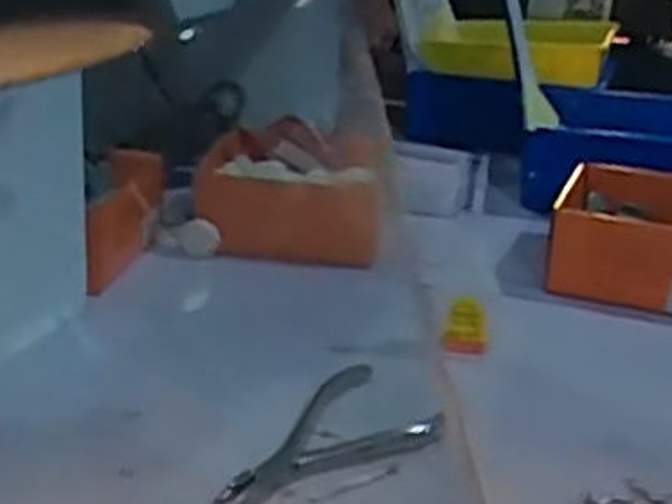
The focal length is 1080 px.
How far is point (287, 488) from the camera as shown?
1.415 feet

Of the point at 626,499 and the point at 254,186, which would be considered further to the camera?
the point at 254,186

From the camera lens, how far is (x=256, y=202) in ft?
2.176

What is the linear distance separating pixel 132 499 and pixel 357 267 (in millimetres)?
284

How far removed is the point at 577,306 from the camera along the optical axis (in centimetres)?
65.3

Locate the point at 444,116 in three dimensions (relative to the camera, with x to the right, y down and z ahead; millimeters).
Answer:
(108, -137, 1080)

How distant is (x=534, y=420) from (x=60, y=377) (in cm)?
22.6

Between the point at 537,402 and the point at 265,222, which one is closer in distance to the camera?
the point at 537,402

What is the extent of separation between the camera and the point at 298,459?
0.449 m

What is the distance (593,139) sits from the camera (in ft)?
2.590

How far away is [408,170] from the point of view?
2.608 ft

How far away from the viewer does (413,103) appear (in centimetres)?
109.8

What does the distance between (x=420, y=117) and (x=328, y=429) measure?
2.200 ft

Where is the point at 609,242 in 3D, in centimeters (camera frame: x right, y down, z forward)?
(16.0, -0.6, 63.7)

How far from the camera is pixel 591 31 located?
3.298 ft

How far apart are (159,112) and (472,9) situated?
0.451 m

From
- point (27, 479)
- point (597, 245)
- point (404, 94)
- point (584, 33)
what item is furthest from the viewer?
point (404, 94)

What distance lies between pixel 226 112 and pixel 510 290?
31.6cm

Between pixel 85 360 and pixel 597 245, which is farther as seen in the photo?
pixel 597 245

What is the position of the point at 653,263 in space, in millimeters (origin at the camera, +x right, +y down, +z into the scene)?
(184, 7, 635)

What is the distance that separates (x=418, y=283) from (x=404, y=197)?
141 mm

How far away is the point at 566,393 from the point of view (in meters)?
0.535

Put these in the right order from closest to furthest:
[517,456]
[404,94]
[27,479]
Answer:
1. [27,479]
2. [517,456]
3. [404,94]
